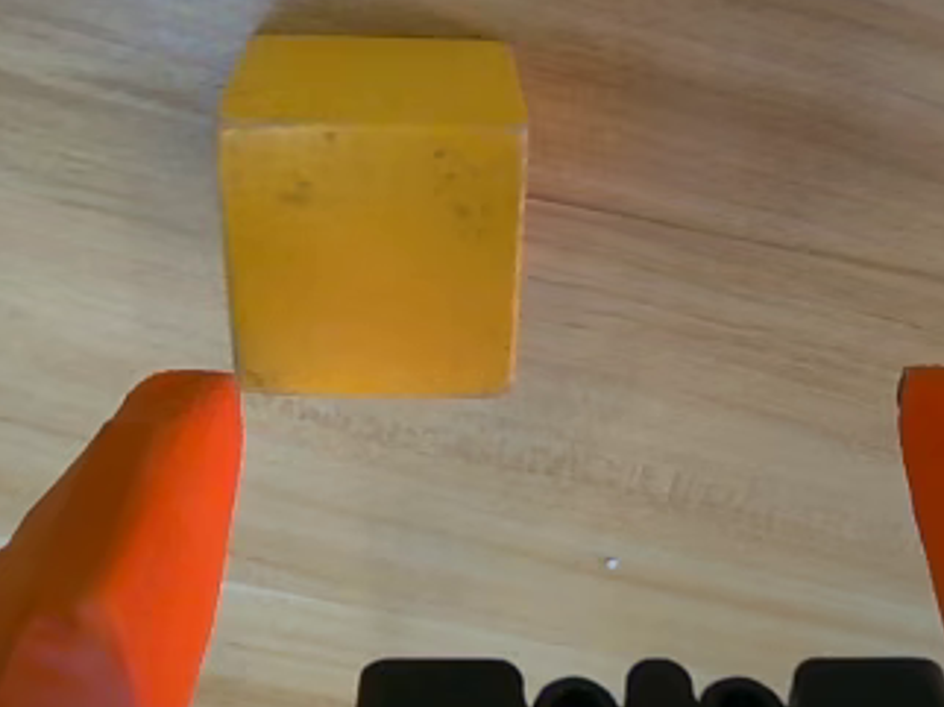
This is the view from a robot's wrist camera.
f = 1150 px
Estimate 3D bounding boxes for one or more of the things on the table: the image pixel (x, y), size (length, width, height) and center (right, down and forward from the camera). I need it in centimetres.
- yellow wooden block: [370, 189]; [4.0, 3.8, 3.9]; [-1.3, -2.3, 16.7] cm

